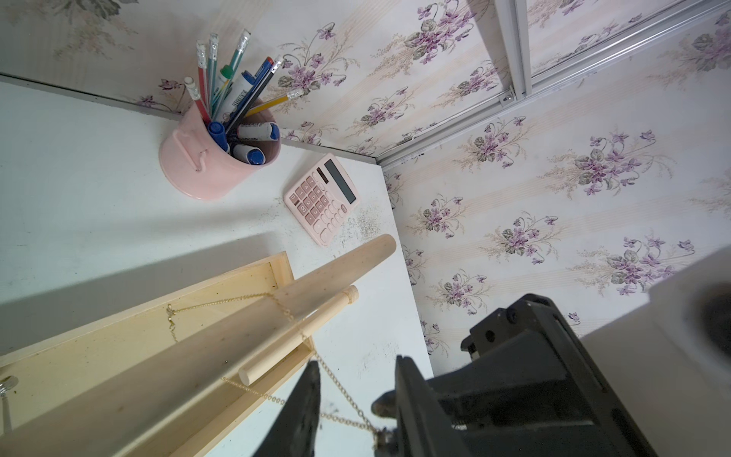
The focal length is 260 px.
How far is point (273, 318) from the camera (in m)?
0.109
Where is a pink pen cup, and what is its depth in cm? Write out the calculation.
Position in the image: (201, 170)
Opposite edges: (165, 140), (250, 174)
Span in pixels = √((250 - 165)² + (174 - 140)²) = 92 px
True span ≈ 9.9 cm
Depth = focal length · true span / span in pixels = 260 · 9.9 / 92 = 28.0 cm
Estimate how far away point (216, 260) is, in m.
0.335
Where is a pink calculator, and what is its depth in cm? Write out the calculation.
Position in the image: (323, 198)
Opposite edges: (304, 175), (344, 221)
Span in pixels = √((344 - 304)² + (221 - 175)²) = 61 px
True span ≈ 11.8 cm
Depth = focal length · true span / span in pixels = 260 · 11.8 / 61 = 50.3 cm
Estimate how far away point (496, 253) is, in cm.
67.7
